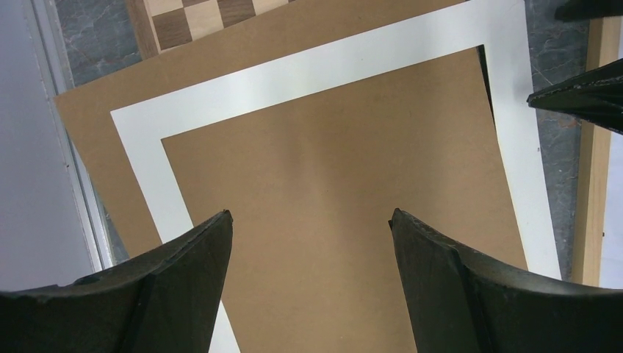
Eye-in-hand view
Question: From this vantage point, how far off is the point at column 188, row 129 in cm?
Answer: 29.9 centimetres.

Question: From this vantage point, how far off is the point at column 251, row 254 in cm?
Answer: 32.1 centimetres.

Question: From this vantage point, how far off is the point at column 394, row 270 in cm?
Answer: 31.9 centimetres.

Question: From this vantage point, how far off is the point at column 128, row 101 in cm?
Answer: 29.7 centimetres.

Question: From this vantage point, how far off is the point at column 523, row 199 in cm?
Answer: 30.4 centimetres.

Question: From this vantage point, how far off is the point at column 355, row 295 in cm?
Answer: 32.5 centimetres.

